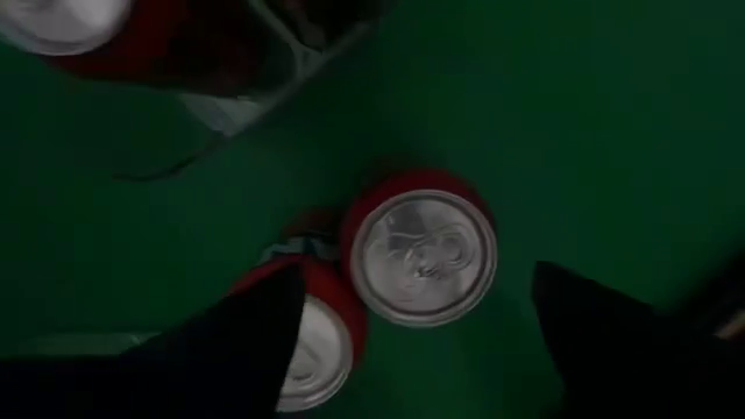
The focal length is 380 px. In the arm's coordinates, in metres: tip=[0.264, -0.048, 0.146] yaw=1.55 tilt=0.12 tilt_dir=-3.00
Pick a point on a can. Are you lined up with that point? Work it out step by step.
Can: pixel (417, 238)
Spot straight below the gripper: (404, 239)
Gap right in the picture ≈ 0.005 m
Gap up in the picture ≈ 0.001 m
Picture right, in the arm's axes = (cos(yaw), sin(yaw)) = (cos(1.55), sin(1.55)) = (0.021, 1.000)
Picture up, in the arm's axes = (-sin(yaw), cos(yaw)) = (-1.000, 0.021)
Move = gap right * picture right + gap up * picture up = 0.005 * (0.021, 1.000) + 0.001 * (-1.000, 0.021) = (-0.001, 0.005) m
Target = tip + move = (0.264, -0.048) + (-0.001, 0.005) = (0.263, -0.043) m
Distance to move = sqrt((-0.001)^2 + 0.005^2) = 0.005 m
Lined up (within 0.02 m)? 0.005 < 0.02, so yes
